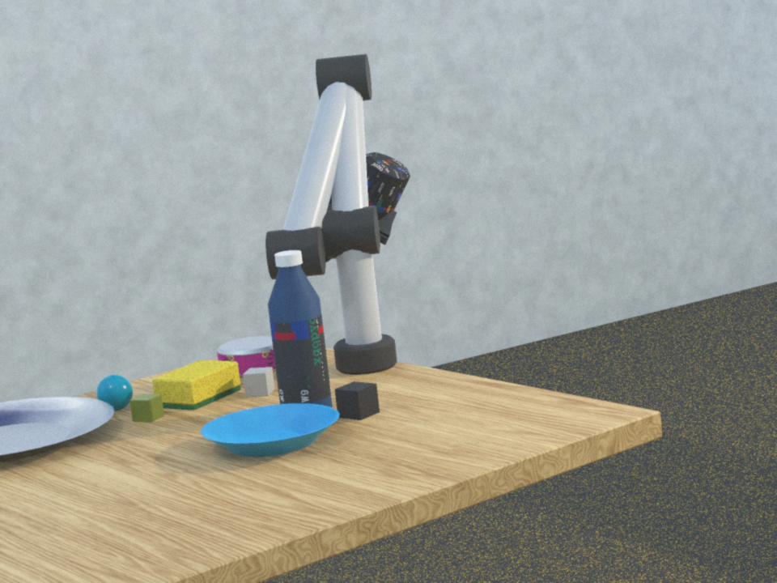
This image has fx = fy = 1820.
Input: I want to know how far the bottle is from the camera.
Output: 2.1 m.
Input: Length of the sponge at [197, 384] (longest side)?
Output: 0.1 m.
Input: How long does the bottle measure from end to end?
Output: 0.2 m.
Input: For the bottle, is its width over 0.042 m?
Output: Yep.
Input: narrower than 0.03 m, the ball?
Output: Nope.
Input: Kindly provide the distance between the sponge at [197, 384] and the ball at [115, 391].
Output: 0.1 m.
